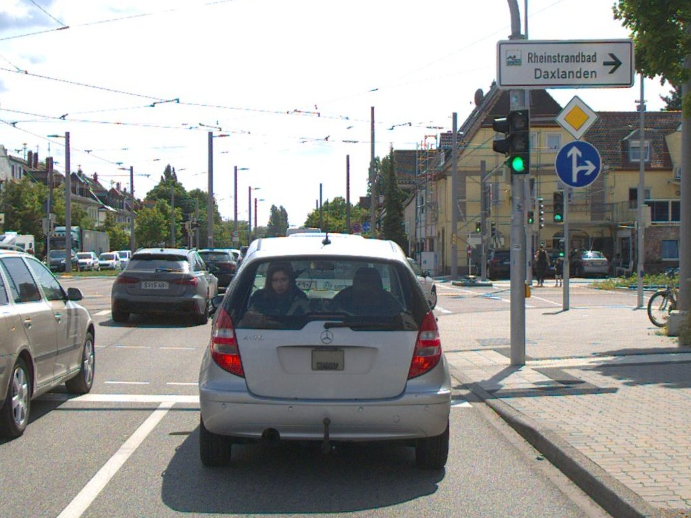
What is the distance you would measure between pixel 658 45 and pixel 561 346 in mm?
5388

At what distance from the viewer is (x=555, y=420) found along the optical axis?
8895mm

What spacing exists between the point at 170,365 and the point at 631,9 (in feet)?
31.3

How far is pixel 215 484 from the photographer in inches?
266

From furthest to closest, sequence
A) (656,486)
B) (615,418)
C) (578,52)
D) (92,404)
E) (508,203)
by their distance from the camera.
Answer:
(508,203) > (578,52) > (92,404) > (615,418) > (656,486)

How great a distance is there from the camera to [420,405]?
6816 mm

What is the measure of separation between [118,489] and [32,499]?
549 mm

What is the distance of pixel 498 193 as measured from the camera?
66.8 metres

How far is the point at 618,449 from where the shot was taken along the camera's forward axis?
7.61 m

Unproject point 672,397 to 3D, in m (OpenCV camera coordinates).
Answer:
(3.11, 1.26, 10.23)

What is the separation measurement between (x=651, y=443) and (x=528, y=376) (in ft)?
15.9

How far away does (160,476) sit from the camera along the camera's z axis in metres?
7.04

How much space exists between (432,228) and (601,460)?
6674 cm

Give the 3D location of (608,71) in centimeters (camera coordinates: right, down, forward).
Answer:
(345, -235, 1408)

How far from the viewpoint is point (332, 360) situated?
684 centimetres

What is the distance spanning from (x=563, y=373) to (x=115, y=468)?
22.5 ft

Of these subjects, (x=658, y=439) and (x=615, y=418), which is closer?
(x=658, y=439)

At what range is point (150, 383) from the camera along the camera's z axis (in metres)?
11.8

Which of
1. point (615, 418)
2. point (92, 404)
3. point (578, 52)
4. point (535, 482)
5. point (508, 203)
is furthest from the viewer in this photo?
point (508, 203)

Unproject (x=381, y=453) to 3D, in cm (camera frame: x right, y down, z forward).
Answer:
(26, 131, 756)

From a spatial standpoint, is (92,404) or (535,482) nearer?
(535,482)

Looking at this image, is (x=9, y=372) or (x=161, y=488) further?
(x=9, y=372)

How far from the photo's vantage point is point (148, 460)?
25.0 ft
